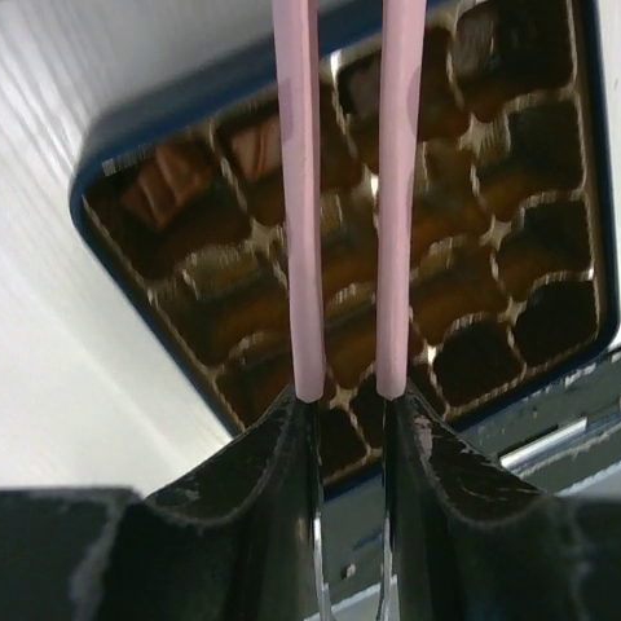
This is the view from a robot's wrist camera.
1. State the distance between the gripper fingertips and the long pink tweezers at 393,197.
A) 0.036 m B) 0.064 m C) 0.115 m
B
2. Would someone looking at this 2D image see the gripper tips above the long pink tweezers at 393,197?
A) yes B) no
B
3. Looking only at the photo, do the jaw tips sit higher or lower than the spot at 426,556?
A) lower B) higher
B
